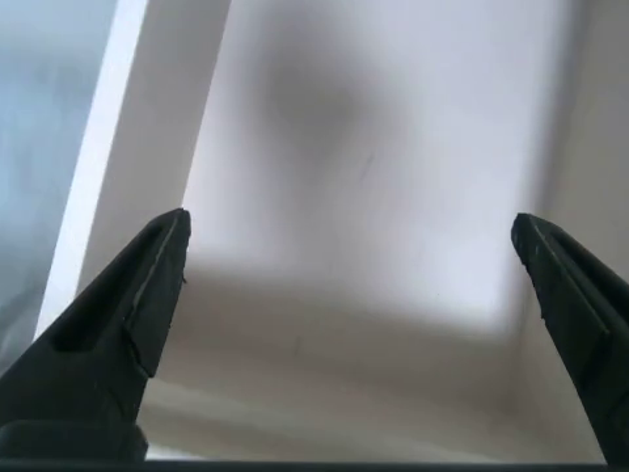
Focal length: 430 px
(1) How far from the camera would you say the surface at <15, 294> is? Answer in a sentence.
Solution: The surface at <15, 294> has a depth from the camera of 78.2 centimetres.
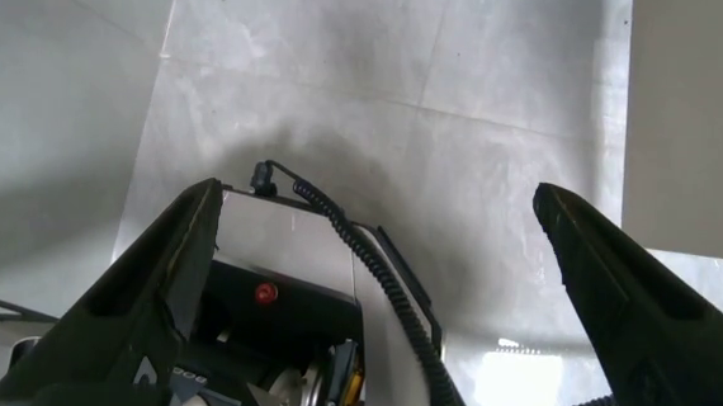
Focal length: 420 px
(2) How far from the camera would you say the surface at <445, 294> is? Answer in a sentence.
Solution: The surface at <445, 294> has a depth from the camera of 74.4 centimetres.
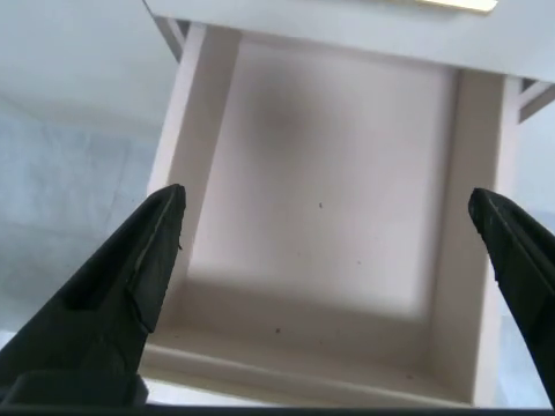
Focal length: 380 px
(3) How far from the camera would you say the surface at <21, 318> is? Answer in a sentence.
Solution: The surface at <21, 318> has a depth from the camera of 90.6 centimetres.
